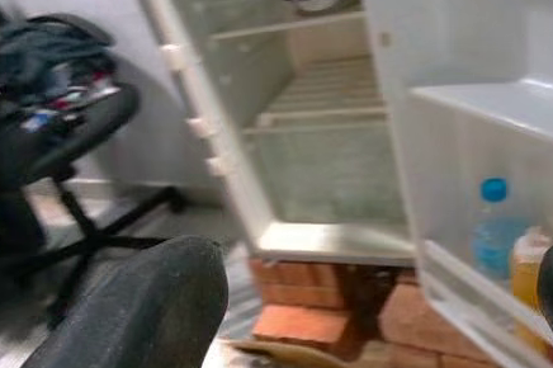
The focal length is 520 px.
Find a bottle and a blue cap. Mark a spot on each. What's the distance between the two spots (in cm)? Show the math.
Bottle: at (499, 227), depth ≈ 58.1 cm
Blue cap: at (494, 187), depth ≈ 56.5 cm
Offset in the image plane ≈ 4.5 cm
Depth offset = 58.1 − 56.5 = 1.6 cm
Distance = √(offset in the image plane² + depth offset²) = √(4.5² + 1.6²) = 4.8 cm
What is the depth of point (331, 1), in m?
0.778
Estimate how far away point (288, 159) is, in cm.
96.1
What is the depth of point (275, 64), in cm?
103.3
